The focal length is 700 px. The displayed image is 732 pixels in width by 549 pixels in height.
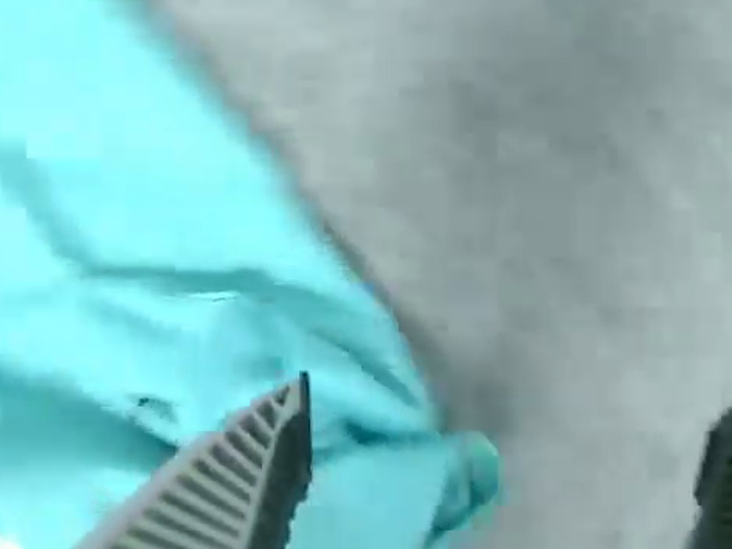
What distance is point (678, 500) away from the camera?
26.4cm

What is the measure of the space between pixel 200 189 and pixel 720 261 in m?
0.167

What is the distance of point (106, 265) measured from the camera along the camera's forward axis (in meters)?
0.219

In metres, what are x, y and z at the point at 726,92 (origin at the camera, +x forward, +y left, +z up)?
(0.210, -0.106, 0.054)

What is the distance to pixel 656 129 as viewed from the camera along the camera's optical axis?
21.4 centimetres

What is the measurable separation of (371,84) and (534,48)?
0.048 metres

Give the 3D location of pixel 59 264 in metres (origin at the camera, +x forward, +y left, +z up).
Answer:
(0.218, 0.095, 0.003)

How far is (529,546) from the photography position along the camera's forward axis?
272 mm

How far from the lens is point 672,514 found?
26.7 centimetres

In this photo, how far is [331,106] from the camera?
209 millimetres

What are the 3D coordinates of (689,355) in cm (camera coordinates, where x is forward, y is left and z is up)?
(24.2, -11.0, -2.8)

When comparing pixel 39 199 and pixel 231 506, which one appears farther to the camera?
pixel 39 199

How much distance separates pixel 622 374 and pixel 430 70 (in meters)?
0.123

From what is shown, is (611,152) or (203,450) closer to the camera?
(203,450)

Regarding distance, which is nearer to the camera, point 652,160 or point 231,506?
point 231,506

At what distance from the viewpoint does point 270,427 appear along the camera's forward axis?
0.113 metres

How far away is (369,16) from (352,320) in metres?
0.091

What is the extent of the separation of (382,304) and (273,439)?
12.2 centimetres

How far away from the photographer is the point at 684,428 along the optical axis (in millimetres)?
252

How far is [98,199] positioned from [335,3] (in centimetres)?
9.1

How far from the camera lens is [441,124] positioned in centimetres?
21.2
